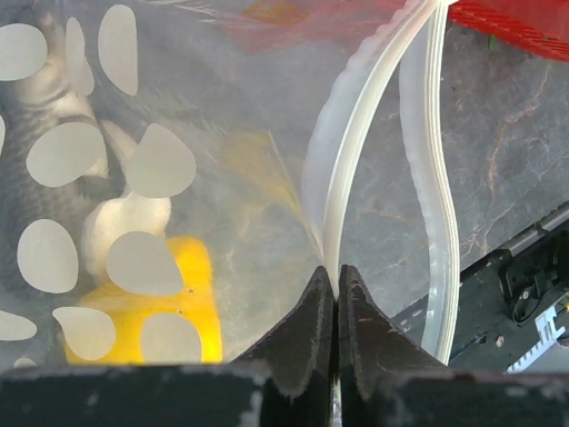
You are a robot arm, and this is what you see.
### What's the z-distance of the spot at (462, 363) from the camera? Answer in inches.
Approximately 17.2 in.

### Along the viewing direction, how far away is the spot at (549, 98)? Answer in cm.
Its depth is about 50.8 cm.

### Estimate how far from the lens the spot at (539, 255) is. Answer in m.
Estimated at 0.480 m.

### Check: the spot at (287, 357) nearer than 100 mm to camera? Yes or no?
Yes

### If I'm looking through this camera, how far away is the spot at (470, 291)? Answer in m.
Depth: 0.444 m.

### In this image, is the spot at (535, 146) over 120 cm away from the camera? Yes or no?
No

